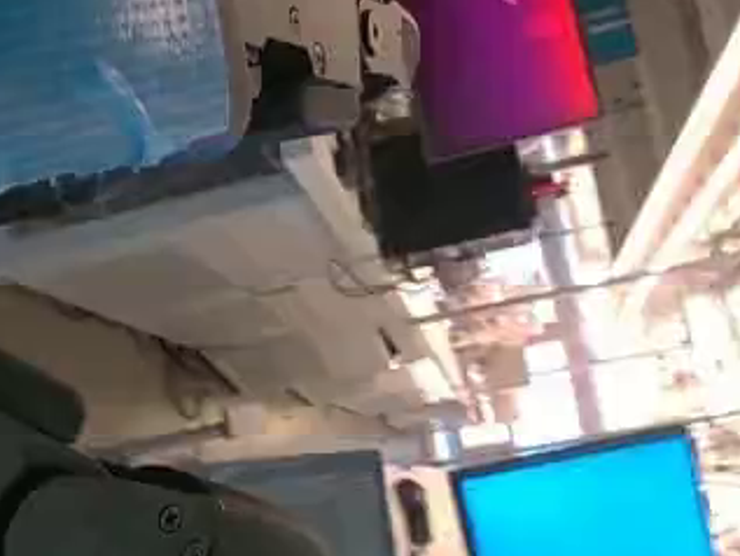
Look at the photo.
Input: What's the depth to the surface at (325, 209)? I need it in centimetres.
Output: 190.5 centimetres
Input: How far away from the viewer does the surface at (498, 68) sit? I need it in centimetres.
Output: 198.8 centimetres
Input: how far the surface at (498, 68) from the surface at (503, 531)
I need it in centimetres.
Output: 98.9 centimetres
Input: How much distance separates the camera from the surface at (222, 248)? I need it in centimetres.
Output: 199.1 centimetres
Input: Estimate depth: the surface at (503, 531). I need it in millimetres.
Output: 1451 millimetres
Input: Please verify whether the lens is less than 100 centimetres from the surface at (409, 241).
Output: No
